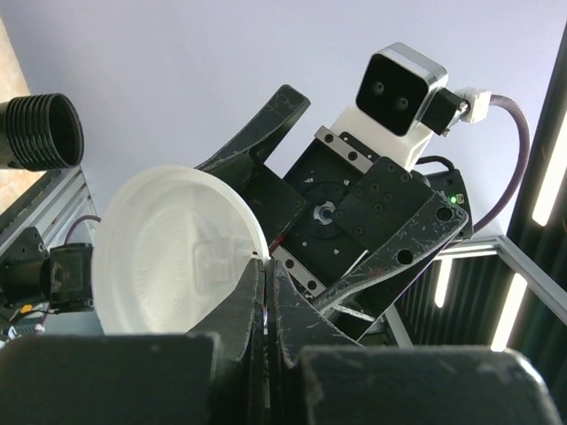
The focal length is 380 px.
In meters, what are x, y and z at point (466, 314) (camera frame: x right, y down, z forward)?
(1.582, 0.888, 3.381)

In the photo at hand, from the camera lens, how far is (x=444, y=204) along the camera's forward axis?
0.209 m

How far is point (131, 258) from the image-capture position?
0.578 ft

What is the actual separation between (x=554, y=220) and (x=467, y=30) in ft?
7.124

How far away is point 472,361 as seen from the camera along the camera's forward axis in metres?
0.032

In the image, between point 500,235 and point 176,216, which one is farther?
point 500,235

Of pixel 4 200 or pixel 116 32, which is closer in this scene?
pixel 4 200

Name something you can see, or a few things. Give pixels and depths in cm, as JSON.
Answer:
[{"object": "loose white lid", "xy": [179, 251], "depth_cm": 16.8}]

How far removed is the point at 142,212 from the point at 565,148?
2.463 metres

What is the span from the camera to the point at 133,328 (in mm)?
171

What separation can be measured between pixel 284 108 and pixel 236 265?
0.413ft

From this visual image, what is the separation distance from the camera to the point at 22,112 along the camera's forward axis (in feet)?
1.333

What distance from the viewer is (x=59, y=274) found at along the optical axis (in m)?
0.468

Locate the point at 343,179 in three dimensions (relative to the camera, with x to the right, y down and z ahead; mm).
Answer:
(39, -22, 254)

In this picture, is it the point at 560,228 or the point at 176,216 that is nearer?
the point at 176,216

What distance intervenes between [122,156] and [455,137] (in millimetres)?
680

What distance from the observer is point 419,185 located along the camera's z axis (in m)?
0.226

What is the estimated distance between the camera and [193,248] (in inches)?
6.49
